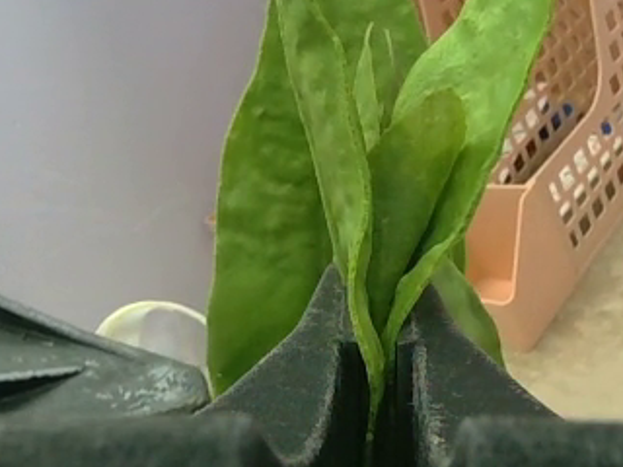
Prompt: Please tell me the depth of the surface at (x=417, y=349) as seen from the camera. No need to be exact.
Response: About 4in from the camera.

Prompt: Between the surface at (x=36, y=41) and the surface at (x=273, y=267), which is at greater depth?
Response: The surface at (x=36, y=41) is more distant.

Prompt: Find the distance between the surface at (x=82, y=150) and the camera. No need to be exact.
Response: Close to 26in.

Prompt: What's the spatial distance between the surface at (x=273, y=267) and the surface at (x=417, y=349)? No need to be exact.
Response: The distance is about 3in.

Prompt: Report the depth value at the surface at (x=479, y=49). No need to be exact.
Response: Roughly 5in.

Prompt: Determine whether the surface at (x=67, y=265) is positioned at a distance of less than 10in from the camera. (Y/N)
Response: N.

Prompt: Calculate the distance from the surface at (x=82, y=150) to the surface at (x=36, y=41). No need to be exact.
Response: Best guess: 4in.

